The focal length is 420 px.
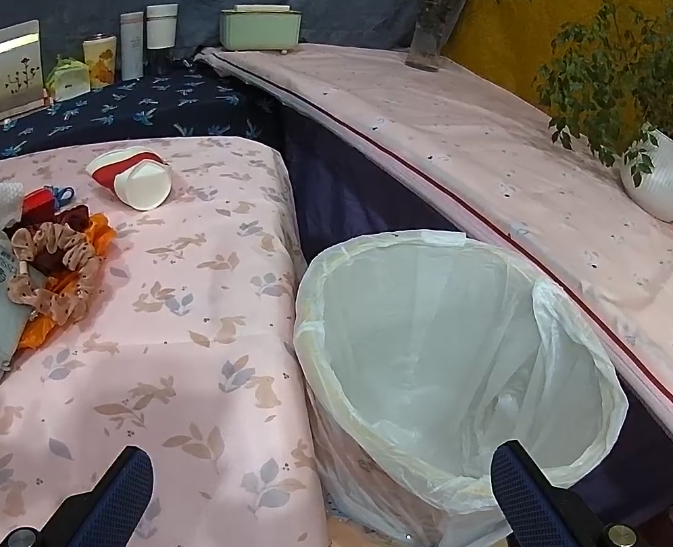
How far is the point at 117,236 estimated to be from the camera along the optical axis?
34.3cm

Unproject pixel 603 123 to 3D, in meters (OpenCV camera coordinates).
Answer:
(0.441, -0.267, 0.565)

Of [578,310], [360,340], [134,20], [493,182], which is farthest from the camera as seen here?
[134,20]

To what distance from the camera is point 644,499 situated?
38.6cm

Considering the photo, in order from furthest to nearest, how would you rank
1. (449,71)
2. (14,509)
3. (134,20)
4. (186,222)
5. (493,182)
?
1. (449,71)
2. (134,20)
3. (493,182)
4. (186,222)
5. (14,509)

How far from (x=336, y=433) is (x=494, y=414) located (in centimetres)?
24.2

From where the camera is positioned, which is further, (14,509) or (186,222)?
(186,222)

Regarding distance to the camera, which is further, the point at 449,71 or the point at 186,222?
the point at 449,71

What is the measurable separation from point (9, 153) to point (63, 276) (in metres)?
0.535

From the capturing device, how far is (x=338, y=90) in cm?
63.9

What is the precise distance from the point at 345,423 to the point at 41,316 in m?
0.218

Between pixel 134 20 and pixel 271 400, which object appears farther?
pixel 134 20

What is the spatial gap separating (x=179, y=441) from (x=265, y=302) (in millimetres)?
120

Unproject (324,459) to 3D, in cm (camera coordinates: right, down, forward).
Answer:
(-0.7, 12.1, 25.6)

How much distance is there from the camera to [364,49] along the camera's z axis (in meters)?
1.128

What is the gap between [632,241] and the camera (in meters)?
0.447

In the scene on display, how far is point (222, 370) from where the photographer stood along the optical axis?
24.8 cm

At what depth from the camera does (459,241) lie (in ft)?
1.234

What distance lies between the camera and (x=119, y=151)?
0.404 meters

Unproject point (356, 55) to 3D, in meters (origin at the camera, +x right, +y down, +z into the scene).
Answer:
(0.057, -0.605, 1.048)

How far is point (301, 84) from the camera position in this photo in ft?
2.189

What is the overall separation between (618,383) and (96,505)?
0.323 m

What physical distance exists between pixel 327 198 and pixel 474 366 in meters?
0.567
